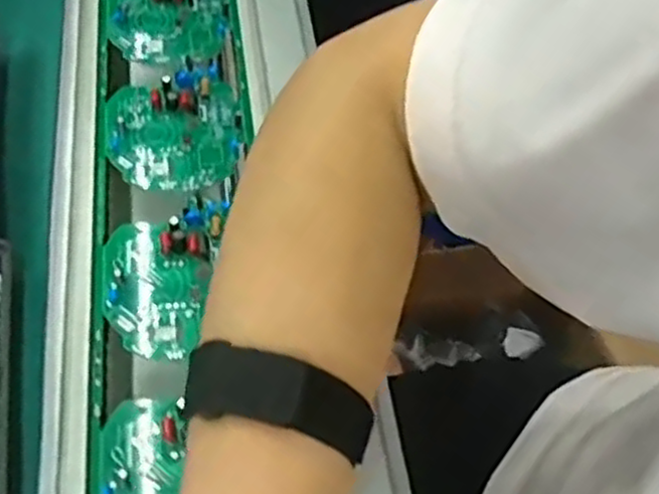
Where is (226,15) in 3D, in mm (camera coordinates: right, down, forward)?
(-72, -162, 493)

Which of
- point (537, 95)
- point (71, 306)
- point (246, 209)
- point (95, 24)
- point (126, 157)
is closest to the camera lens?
point (537, 95)

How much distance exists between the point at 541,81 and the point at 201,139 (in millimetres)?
253

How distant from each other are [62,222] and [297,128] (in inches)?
7.42

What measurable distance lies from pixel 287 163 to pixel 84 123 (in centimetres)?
22.0

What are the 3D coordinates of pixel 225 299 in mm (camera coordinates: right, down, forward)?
(-37, 18, 252)

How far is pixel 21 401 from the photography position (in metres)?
0.327

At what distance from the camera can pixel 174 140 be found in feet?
1.413

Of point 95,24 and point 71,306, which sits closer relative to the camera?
point 71,306

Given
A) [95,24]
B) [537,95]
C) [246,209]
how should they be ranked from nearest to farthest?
1. [537,95]
2. [246,209]
3. [95,24]

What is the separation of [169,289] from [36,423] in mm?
95

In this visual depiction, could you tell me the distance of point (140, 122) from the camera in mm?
434

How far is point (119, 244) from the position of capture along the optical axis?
0.390 meters

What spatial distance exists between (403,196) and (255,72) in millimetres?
228

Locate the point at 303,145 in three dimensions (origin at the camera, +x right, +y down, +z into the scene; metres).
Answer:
(-0.010, -0.037, 0.258)

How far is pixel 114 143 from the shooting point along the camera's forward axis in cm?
42.2

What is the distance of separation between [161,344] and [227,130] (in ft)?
0.485

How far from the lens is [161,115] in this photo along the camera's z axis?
0.437 metres

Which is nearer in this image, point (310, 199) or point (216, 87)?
point (310, 199)

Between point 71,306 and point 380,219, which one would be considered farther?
point 71,306

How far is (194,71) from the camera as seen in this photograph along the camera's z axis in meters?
0.458

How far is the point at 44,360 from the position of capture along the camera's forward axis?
0.343m

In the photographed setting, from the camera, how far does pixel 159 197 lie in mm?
412
